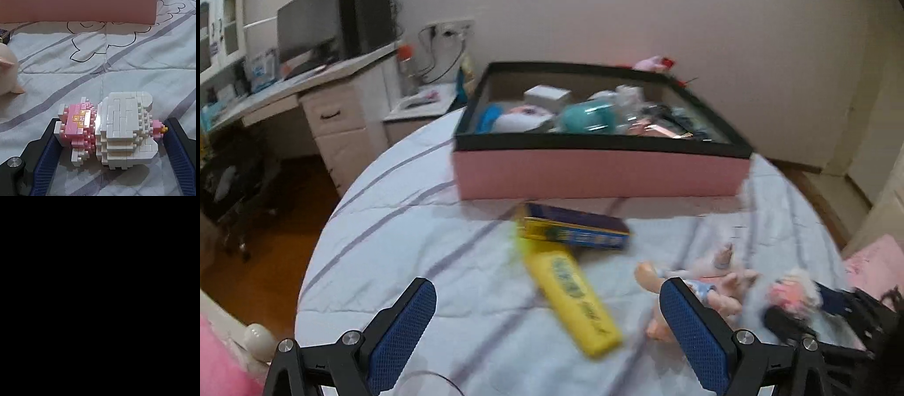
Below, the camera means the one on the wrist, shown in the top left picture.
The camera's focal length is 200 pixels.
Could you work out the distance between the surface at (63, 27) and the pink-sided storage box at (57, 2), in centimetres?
3.0 centimetres.
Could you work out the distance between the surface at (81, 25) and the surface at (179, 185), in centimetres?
17.2 centimetres.
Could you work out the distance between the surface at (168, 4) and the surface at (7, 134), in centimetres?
21.7 centimetres.
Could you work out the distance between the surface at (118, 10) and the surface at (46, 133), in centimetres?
14.4 centimetres.
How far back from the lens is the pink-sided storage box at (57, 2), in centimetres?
19.3 centimetres.
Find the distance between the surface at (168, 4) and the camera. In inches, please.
8.3 inches.
